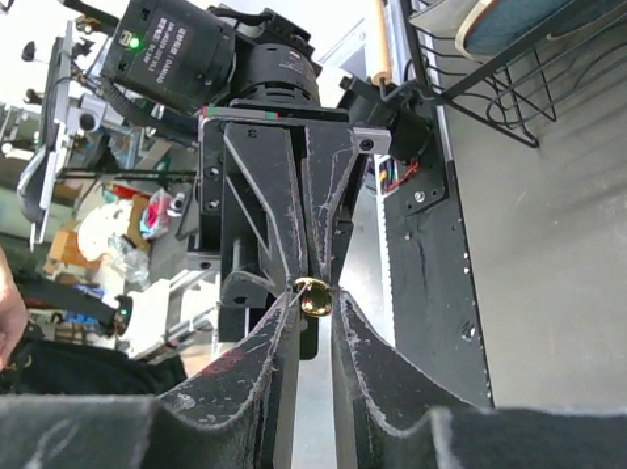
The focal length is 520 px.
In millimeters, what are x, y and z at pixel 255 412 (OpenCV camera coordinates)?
(-8, 23, 67)

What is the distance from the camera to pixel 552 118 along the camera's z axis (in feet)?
1.599

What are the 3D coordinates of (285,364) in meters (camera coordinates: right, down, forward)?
(-0.005, 0.024, 0.095)

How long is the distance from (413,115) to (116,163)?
302.1cm

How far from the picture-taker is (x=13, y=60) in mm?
3228

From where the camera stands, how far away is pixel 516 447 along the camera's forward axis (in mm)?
32

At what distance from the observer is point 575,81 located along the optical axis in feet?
1.660

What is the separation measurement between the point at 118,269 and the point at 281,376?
162.18 inches

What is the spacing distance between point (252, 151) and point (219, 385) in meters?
0.117

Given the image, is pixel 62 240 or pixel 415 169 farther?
pixel 62 240

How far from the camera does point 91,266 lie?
434.5 cm

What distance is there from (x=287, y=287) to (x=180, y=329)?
3.165 ft

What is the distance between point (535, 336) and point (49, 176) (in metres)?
0.575

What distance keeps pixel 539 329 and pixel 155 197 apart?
366.8cm

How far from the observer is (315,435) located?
2.220 feet

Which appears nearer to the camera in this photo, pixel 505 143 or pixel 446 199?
pixel 505 143

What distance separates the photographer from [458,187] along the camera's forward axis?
601 mm

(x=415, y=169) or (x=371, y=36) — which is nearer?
(x=371, y=36)

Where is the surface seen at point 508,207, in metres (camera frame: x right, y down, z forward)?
(0.206, -0.028, 0.537)

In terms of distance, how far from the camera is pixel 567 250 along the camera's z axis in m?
0.471

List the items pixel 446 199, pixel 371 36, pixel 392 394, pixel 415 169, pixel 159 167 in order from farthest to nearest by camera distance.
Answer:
pixel 159 167 → pixel 415 169 → pixel 446 199 → pixel 371 36 → pixel 392 394

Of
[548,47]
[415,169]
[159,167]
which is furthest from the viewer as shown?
[159,167]

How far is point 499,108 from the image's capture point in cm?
52.2
